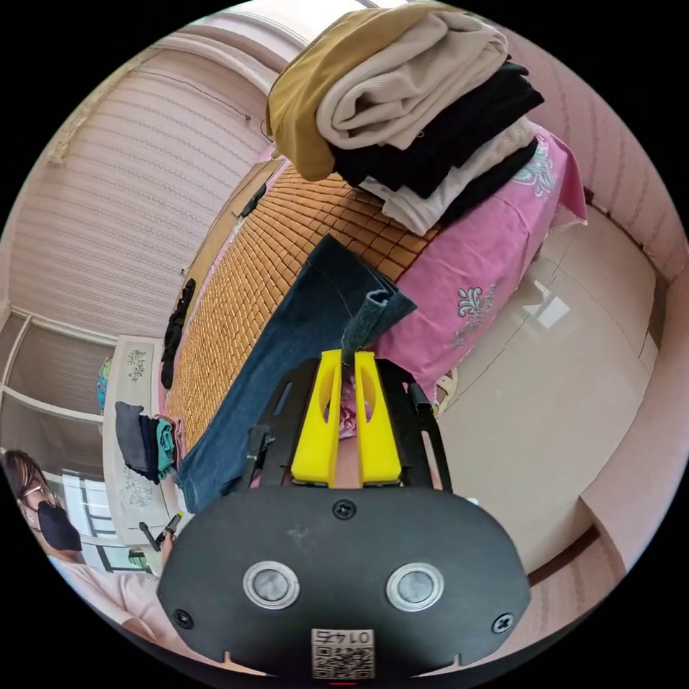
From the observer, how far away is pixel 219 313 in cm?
59.0

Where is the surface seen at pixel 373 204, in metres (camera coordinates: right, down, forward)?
(0.049, -0.246, 0.283)

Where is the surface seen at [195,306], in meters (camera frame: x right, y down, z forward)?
(-0.781, -0.237, 0.873)

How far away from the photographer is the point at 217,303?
0.618m

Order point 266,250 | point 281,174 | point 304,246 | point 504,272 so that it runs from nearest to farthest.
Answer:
point 504,272, point 304,246, point 266,250, point 281,174

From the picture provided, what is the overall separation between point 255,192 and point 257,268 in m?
0.613

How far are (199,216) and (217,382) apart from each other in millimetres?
1580

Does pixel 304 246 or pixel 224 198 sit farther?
pixel 224 198

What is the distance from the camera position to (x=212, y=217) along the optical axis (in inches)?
48.30

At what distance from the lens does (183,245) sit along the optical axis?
4.050ft

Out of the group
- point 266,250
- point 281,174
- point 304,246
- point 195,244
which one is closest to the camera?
point 304,246

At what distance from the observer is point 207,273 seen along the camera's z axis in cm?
85.7

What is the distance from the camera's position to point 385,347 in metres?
0.239

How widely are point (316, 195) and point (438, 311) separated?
0.411 metres

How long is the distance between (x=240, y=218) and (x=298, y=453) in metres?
1.049

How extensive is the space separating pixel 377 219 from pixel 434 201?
0.354 feet

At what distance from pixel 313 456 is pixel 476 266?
25.4 cm

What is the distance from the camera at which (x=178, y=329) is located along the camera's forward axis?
969 millimetres

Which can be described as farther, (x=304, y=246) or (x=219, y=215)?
(x=219, y=215)

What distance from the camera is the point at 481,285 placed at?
0.665 feet

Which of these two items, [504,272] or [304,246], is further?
[304,246]

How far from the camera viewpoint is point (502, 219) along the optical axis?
17.4cm

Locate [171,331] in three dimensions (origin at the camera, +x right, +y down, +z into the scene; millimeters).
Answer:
(-1110, -134, 1004)
